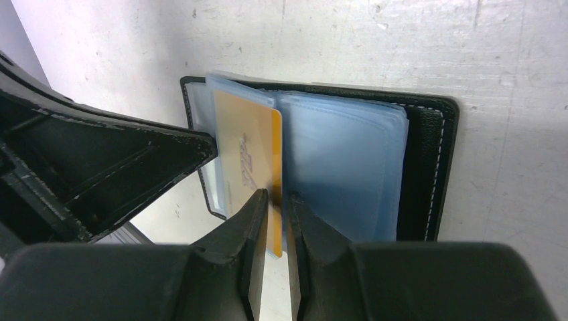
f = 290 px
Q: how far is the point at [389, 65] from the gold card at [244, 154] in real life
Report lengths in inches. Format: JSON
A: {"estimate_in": 3.5}
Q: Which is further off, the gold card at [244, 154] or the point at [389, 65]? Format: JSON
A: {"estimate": "gold card at [244, 154]"}
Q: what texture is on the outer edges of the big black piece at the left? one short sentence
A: It has rows of small ridges along its edges.
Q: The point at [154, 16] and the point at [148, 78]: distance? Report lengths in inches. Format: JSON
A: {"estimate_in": 2.1}
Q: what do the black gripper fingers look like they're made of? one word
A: Plastic
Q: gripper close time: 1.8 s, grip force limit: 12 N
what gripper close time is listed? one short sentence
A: The gripper close time is 1.8 s.
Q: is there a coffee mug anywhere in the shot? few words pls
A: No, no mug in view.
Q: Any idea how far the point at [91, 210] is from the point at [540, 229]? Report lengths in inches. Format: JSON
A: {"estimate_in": 7.2}
